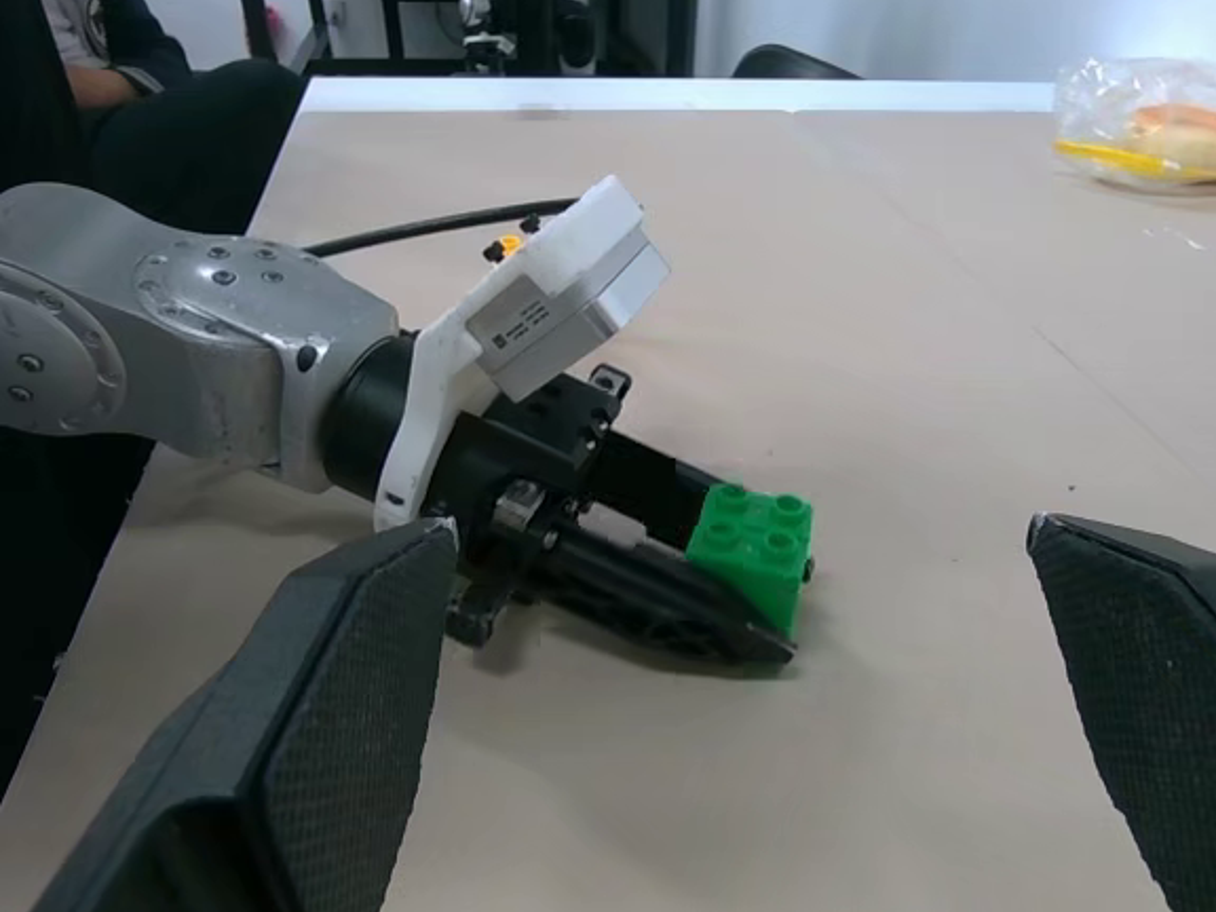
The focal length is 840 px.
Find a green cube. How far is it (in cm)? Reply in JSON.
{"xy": [752, 537], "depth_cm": 22.0}
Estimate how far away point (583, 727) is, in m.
0.210
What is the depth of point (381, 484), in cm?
20.5
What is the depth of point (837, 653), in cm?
23.3
